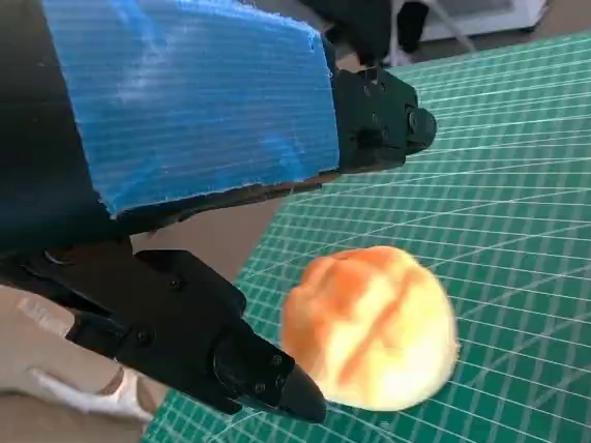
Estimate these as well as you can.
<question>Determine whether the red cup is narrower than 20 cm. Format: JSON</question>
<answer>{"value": null}</answer>
<question>I'd like to know the width of the small bun. Give it in cm. Format: JSON</question>
<answer>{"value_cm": 7.3}</answer>
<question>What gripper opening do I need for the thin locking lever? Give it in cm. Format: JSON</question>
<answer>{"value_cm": null}</answer>
